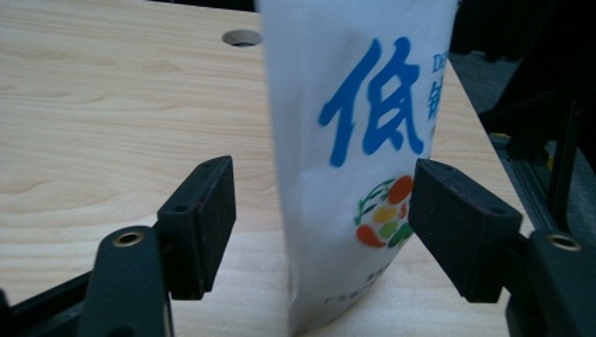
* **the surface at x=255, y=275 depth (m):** 0.166
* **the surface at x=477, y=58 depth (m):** 1.686
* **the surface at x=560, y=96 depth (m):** 0.961
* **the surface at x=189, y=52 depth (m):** 0.332
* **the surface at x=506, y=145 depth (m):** 1.188
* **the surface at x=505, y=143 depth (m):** 1.189
